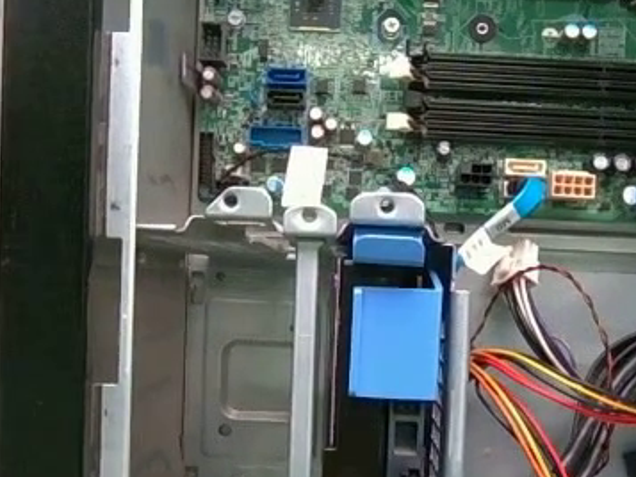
How far is the disk near (398, 465) from me, looking through this camera in centimetres? A rough figure will do. 16 centimetres.
I'm trying to tell which is farther from the camera, pixel (269, 326) or the grey metal bay rails near (303, 412). Pixel (269, 326).
I'd like the distance from the camera to pixel (380, 25). Measure in centimetres. A rough figure will do. 31 centimetres.
